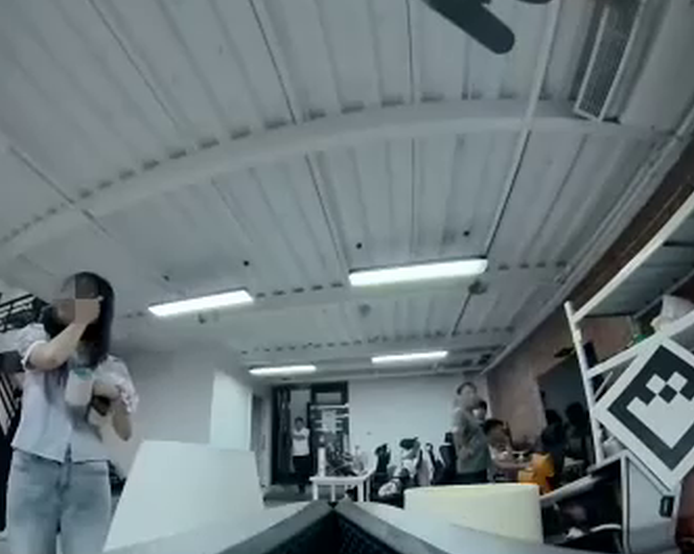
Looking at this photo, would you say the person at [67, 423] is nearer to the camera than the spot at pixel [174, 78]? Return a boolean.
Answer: True
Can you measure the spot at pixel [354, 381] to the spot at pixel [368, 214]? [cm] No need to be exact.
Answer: The distance is about 385 centimeters.
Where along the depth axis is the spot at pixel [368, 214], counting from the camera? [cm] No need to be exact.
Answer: 288 centimeters, roughly.
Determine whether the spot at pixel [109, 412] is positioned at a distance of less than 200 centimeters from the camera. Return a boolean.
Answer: True
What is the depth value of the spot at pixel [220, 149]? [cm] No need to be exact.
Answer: 210 centimeters, roughly.
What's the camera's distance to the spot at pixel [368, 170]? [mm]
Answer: 2466 millimeters from the camera.
